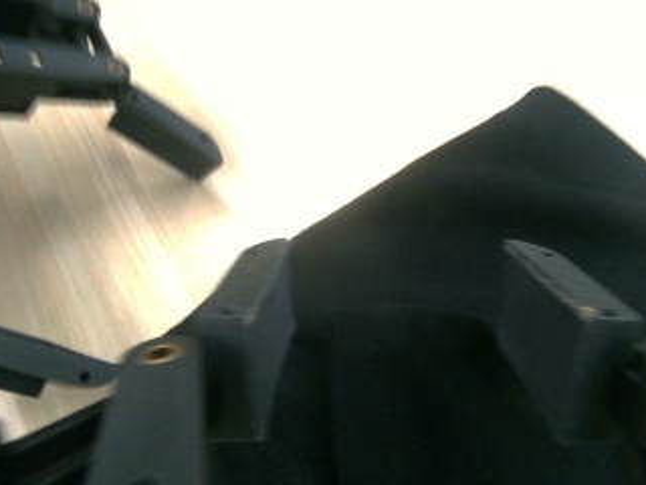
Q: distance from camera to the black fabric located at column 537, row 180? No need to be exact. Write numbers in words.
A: Eighteen centimetres
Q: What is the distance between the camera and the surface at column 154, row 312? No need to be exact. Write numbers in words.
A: Seventeen centimetres
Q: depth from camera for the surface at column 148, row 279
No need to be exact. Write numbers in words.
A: Seventeen centimetres
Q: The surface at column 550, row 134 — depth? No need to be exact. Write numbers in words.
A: Nineteen centimetres
